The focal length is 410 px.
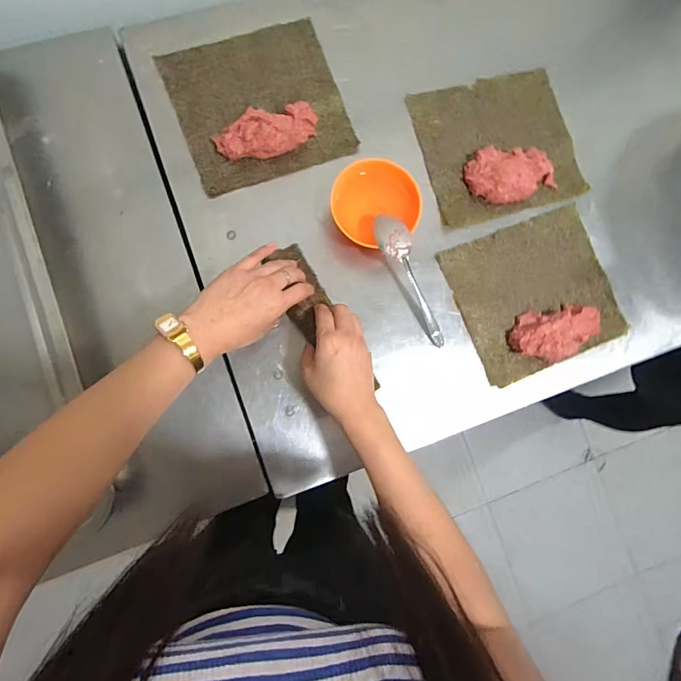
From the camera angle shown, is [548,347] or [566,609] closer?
[548,347]

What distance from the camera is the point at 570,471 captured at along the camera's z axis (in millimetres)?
1391

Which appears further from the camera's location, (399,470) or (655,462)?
(655,462)

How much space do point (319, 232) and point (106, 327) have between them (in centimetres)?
27.8

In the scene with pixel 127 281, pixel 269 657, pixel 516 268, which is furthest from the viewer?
pixel 516 268

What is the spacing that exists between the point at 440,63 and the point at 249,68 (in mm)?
254

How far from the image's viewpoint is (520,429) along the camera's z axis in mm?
1339

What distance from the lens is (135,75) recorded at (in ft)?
1.638

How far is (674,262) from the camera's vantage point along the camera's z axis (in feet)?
1.896

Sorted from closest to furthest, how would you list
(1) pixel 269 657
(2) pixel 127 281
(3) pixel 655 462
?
(1) pixel 269 657 < (2) pixel 127 281 < (3) pixel 655 462

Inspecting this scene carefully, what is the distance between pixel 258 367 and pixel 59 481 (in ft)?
0.790

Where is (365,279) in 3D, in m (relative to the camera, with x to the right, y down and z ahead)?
(0.031, -0.076, 0.513)

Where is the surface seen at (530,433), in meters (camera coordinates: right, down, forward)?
(0.627, 0.308, 1.353)

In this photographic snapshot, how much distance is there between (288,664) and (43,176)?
1.870 feet

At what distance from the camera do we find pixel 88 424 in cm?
29.1

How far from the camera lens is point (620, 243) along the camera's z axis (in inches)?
23.86

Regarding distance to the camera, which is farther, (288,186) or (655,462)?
(655,462)

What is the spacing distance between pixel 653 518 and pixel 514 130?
146.3 cm

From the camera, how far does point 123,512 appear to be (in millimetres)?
474

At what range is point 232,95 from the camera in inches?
20.08

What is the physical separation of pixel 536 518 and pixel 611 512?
26.7cm

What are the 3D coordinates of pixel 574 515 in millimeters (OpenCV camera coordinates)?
(799, 598, 1400)

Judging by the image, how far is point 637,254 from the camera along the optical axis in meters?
0.592
